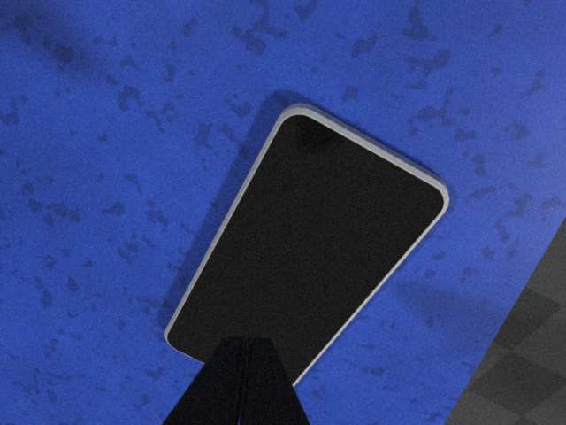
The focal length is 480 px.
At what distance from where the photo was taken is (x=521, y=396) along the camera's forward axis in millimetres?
234

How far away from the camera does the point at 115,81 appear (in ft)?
0.611

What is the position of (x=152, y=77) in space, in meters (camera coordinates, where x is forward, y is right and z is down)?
(0.183, -0.050, -0.051)

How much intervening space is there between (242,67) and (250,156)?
35 mm

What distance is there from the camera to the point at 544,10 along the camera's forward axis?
14.8 cm

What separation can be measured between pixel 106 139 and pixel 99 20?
4.7cm

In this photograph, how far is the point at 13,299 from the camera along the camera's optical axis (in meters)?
0.264

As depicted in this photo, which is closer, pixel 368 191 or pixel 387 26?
pixel 387 26

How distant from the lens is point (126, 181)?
20.9 cm

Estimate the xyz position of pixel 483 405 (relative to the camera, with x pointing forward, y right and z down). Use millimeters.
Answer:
(242, 101, 97)

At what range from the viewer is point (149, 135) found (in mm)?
196

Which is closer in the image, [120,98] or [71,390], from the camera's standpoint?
[120,98]

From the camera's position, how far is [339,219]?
7.49 inches

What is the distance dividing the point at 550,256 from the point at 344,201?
0.086 meters

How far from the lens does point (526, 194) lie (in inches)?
7.08

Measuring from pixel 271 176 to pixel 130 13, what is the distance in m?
0.077

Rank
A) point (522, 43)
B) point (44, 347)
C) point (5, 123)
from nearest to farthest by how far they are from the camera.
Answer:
point (522, 43) → point (5, 123) → point (44, 347)
